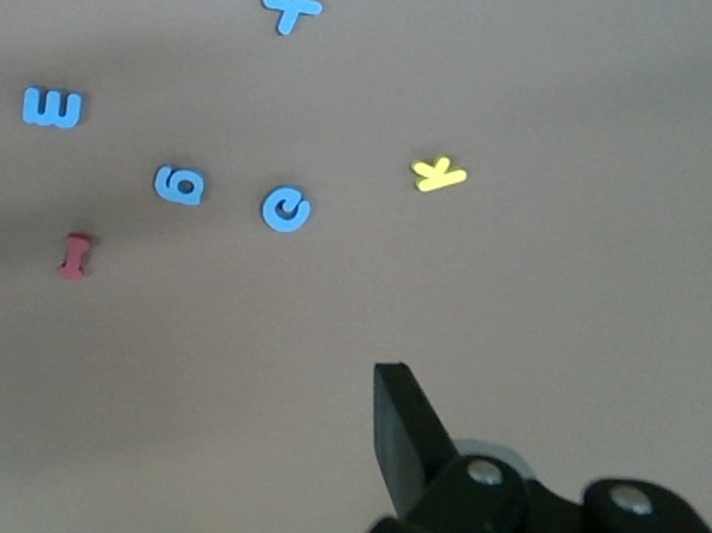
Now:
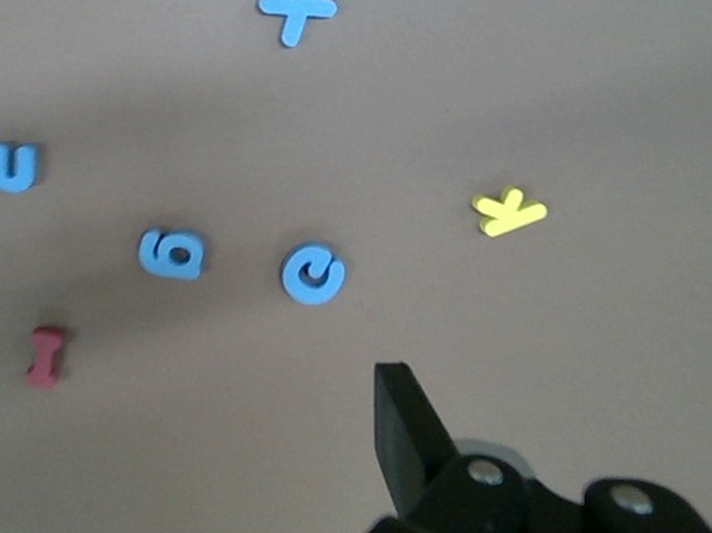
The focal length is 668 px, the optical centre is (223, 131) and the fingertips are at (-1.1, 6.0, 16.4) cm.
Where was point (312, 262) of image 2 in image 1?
[286, 200]
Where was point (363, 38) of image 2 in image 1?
[340, 33]
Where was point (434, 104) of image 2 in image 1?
[389, 87]
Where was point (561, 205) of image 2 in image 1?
[478, 172]
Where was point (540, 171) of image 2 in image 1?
[466, 144]
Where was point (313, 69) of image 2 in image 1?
[300, 53]
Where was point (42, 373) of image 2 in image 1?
[72, 269]
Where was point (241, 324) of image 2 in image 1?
[228, 243]
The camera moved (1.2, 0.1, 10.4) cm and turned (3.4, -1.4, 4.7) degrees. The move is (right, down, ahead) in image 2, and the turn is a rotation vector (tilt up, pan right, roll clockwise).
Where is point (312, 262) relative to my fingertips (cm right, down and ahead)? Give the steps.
Same point in image 1: (286, 200)
Lens distortion: small
Corrected for the turn = (286, 200) rotated by (-3.4, 1.4, -4.7) degrees = (310, 234)
Parallax in y = 234 - 262 = -28 px
Pixels from centre = 234 - 131 = 103 px
Depth = (focal length * move down - pixels from centre * move ahead) / parallax = (668 * 0.1 - 103 * 10.4) / (-28) = (66.8 - 1071.2) / (-28) = -1004.4 / (-28) = 35.9 cm
Right of the camera = (x - centre x) * depth / focal length = (312 - 223) * 35.9 / 668 = 4.8 cm
Down from the camera = (y - centre y) * depth / focal length = (262 - 131) * 35.9 / 668 = 7.0 cm
From the fingertips = (right, down, depth) - fingertips = (4.8, 7.0, 35.9) - (-1.1, 6.0, 16.4) = (5.9, 1.0, 19.5) cm
Would the fingertips close on that exact spot? no
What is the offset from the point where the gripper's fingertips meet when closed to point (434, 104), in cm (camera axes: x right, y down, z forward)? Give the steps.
Same point in image 1: (389, 87)
Lens distortion: small
Corrected for the turn = (389, 87) rotated by (-3.4, 1.4, -4.7) degrees = (403, 112)
Parallax in x = 403 - 434 = -31 px
Pixels from centre = 403 - 223 = 180 px
Depth = (focal length * move right - pixels from centre * move ahead) / parallax = (668 * 1.2 - 180 * 10.4) / (-31) = (801.6 - 1872) / (-31) = -1070.4 / (-31) = 34.5 cm
Right of the camera = (x - centre x) * depth / focal length = (434 - 223) * 34.5 / 668 = 10.9 cm
Down from the camera = (y - centre y) * depth / focal length = (104 - 131) * 34.5 / 668 = -1.4 cm
From the fingertips = (right, down, depth) - fingertips = (10.9, -1.4, 34.5) - (-1.1, 6.0, 16.4) = (12.0, -7.4, 18.1) cm
Would the fingertips close on that exact spot? no
